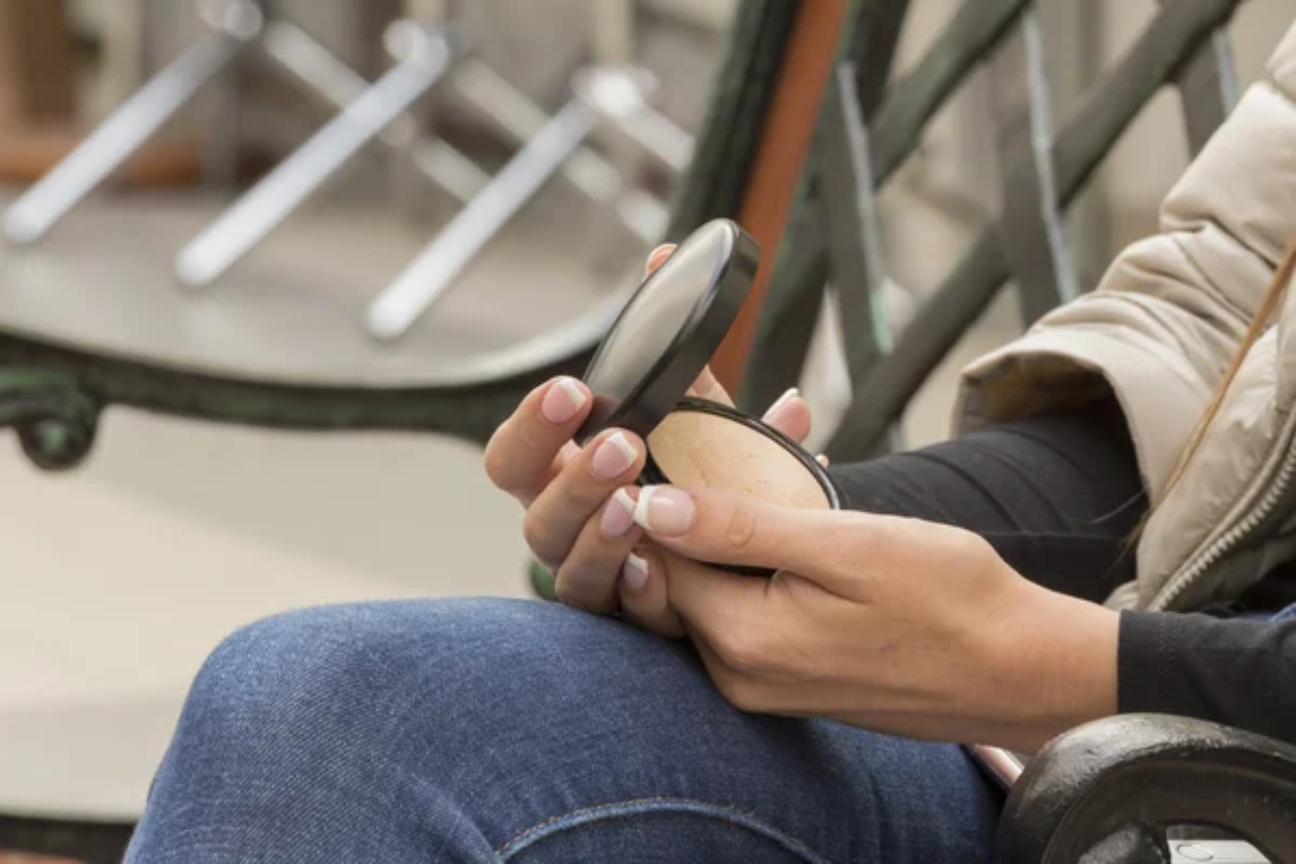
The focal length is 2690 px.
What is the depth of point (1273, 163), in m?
0.910
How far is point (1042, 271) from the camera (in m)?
1.071
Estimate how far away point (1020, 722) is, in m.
0.744
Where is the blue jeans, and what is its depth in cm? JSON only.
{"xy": [603, 711], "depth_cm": 73.8}
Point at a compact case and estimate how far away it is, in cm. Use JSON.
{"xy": [672, 368], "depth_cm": 72.5}
